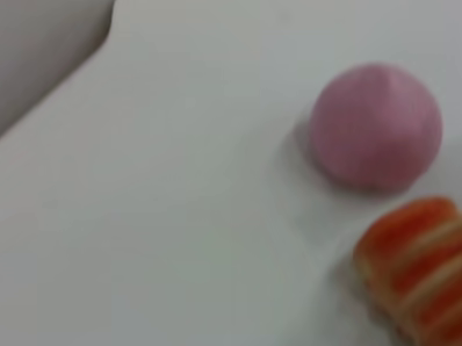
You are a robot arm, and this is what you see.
Rotate the picture 90 degrees anticlockwise: which edge, top or bottom, is the pink ball now closer to?
(A) bottom
(B) top
(B)
After a vertical flip (top swapped with bottom), which half of the image would the pink ball be in, left or right?
(A) right
(B) left
(A)
